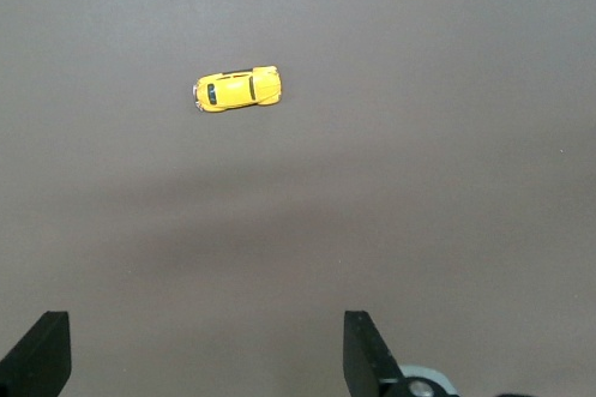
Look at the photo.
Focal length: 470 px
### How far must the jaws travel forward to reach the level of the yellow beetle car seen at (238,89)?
about 41.4 cm

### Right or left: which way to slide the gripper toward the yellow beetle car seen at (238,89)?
right

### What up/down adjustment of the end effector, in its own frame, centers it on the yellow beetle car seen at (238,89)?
9.2 cm up

